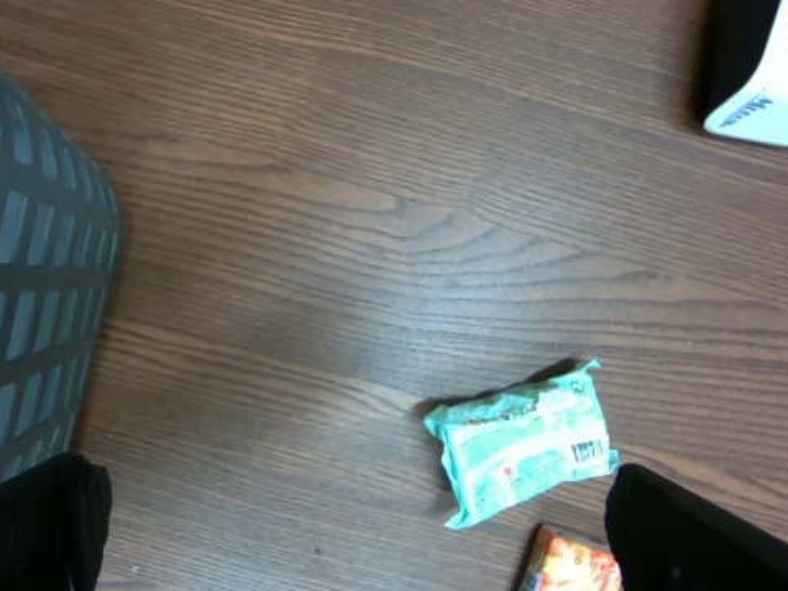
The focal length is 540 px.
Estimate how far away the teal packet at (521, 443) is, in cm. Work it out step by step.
Actual size ≈ 6.9 cm
Opposite edges: (506, 390), (537, 494)
Size in the image = √((537 − 506)² + (494 − 390)²) = 109 px
Depth = focal length × actual size / size in the image = 540 × 6.9 / 109 = 34.2 cm
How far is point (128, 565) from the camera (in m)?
0.34
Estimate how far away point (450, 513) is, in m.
0.36
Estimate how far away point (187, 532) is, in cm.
34.5
